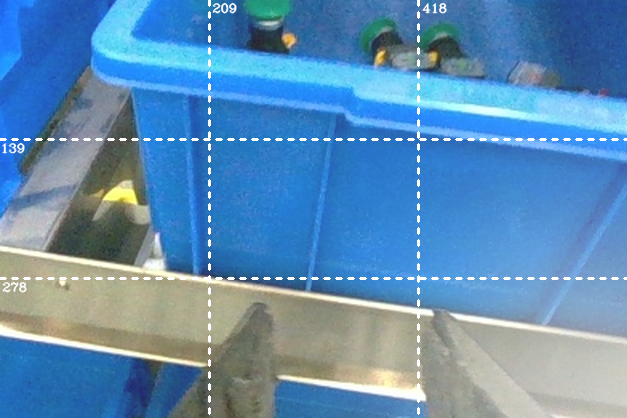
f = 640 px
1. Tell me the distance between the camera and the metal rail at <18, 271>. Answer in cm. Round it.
36 cm.
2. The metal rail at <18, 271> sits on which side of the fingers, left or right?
Left.
